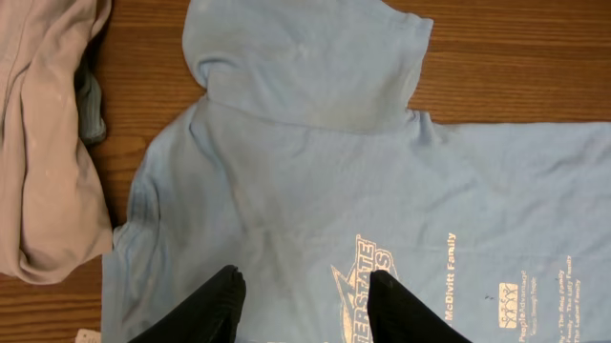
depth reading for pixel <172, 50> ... 247 millimeters
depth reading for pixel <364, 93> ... 266 millimeters
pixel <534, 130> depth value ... 286 millimeters
